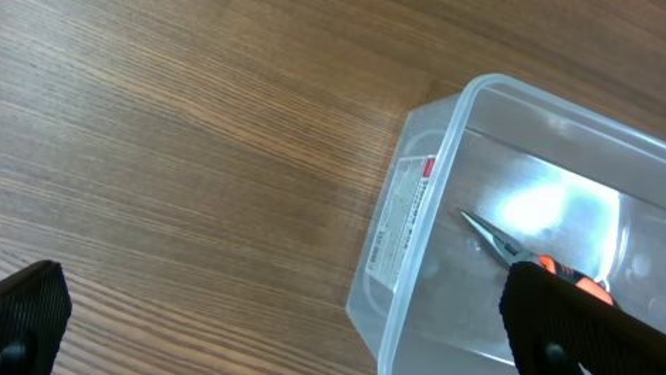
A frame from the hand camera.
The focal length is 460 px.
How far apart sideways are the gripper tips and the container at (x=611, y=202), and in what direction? Right 26.6cm
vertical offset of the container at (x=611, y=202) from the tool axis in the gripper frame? Down 15.4cm
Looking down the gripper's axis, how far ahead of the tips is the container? 23.9cm
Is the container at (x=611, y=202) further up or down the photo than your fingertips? Up
